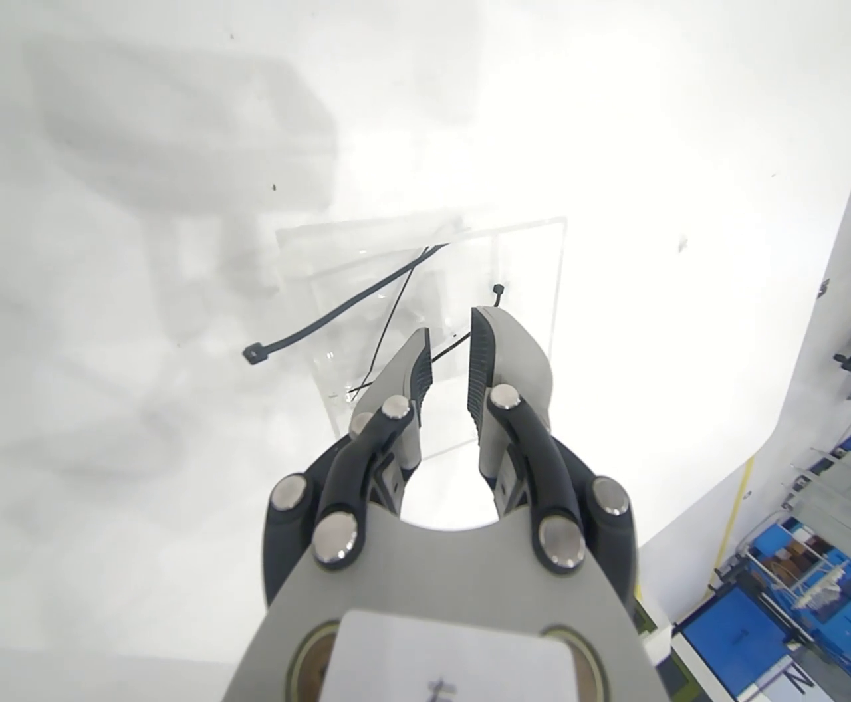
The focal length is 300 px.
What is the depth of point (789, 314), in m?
0.298
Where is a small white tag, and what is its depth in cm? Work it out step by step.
Pixel: (385, 657)
Endpoints: (332, 656), (572, 656)
Size in pixels = 572 - 332 = 240 px
Actual size ≈ 3.5 cm
Distance = focal length · actual size / size in pixels = 300 · 3.5 / 240 = 4.4 cm
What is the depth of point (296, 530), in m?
0.064
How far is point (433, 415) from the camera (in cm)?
17.6
